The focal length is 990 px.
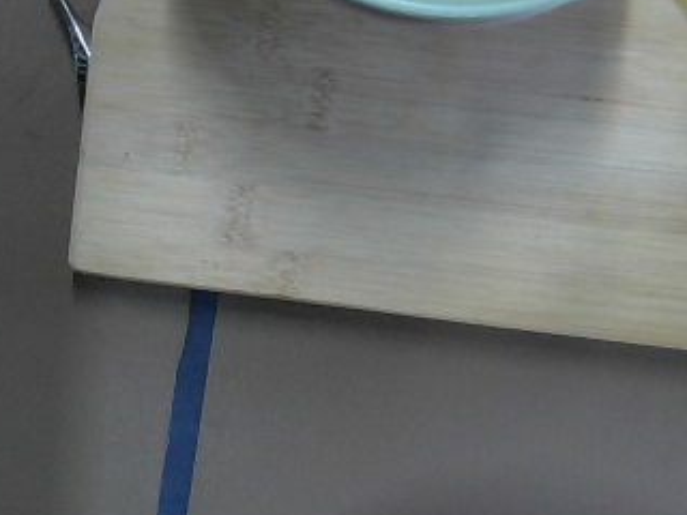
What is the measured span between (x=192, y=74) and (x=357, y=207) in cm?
6.5

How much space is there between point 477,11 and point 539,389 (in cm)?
14.2

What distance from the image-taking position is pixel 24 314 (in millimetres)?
310

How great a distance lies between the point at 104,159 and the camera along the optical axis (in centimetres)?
29.7

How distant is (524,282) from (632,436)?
0.207 feet

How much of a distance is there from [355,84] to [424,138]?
27mm

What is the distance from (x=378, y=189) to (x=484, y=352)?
0.208 feet

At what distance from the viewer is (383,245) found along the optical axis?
12.23 inches

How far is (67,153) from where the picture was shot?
0.305m

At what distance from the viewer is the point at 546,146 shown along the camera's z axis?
312 mm

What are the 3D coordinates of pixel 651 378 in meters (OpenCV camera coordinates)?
(0.096, 0.038, 0.333)

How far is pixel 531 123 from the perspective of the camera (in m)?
0.311

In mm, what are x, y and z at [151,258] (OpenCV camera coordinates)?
(-59, 0, 303)

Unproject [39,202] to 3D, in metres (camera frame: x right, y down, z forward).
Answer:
(-0.096, -0.017, 0.306)

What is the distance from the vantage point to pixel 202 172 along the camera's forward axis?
301 millimetres

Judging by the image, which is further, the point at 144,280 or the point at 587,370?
the point at 587,370

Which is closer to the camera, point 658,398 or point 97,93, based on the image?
point 97,93

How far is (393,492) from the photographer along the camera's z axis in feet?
1.081

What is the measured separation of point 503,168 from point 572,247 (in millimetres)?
33

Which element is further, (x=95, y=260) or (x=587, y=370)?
(x=587, y=370)

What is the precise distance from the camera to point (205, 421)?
32.0cm
